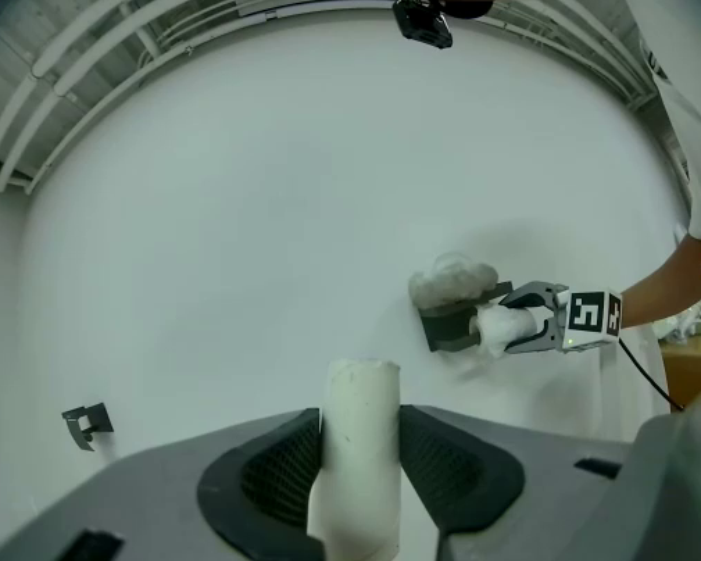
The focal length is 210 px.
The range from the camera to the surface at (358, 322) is 15.8 in.
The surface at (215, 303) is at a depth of 16.0 in.
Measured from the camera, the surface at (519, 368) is 14.8 in away.
